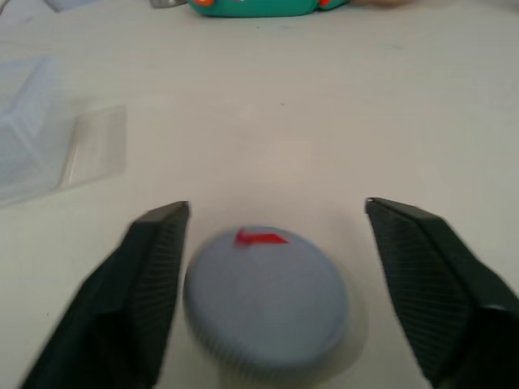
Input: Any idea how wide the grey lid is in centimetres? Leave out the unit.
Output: 4.5
